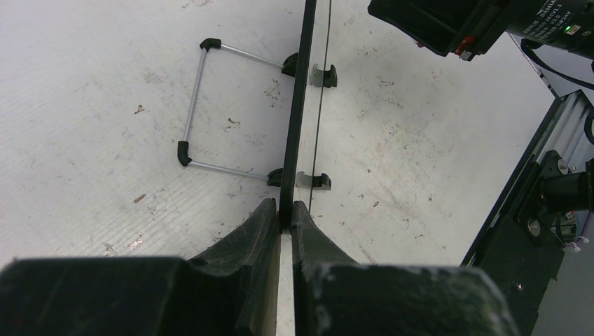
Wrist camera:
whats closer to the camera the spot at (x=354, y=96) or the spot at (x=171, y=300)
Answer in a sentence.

Pretty sure it's the spot at (x=171, y=300).

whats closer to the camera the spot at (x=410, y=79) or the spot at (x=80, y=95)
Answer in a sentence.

Pretty sure it's the spot at (x=80, y=95).

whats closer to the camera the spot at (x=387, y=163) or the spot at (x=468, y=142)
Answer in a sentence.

Pretty sure it's the spot at (x=387, y=163).

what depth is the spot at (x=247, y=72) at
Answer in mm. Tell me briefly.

Roughly 365mm.

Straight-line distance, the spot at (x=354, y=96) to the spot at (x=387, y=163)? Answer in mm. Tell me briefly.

Best guess: 103mm.

